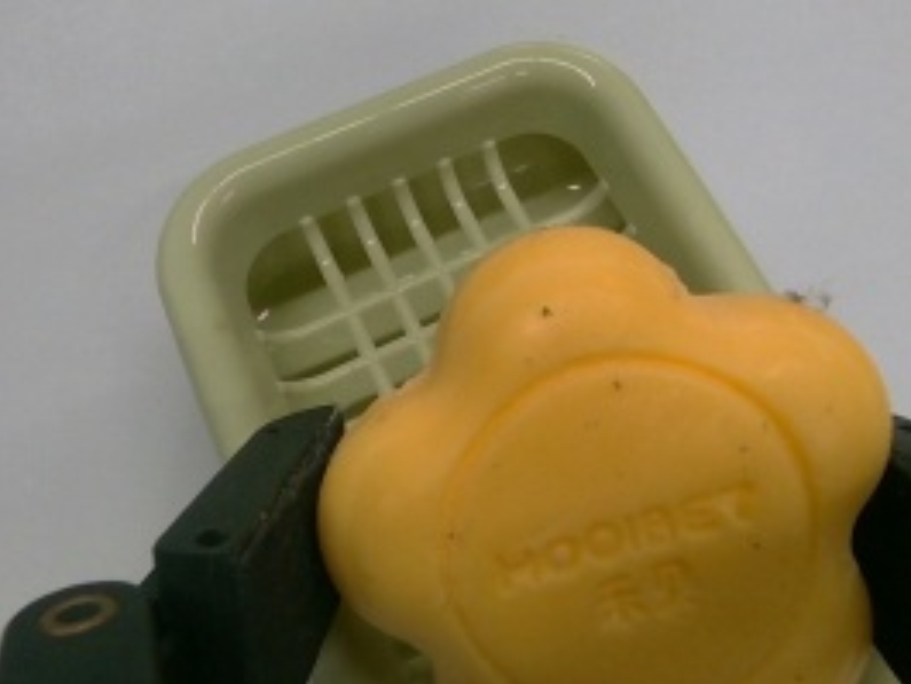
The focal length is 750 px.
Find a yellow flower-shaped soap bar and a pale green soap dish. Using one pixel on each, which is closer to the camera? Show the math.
Yellow flower-shaped soap bar: at (599, 489), depth ≈ 7.0 cm
Pale green soap dish: at (324, 235), depth ≈ 13.1 cm
Comparison: 7.0 < 13.1
Closer: yellow flower-shaped soap bar
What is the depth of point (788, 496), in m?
0.071
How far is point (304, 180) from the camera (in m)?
0.123
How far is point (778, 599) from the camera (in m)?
0.073
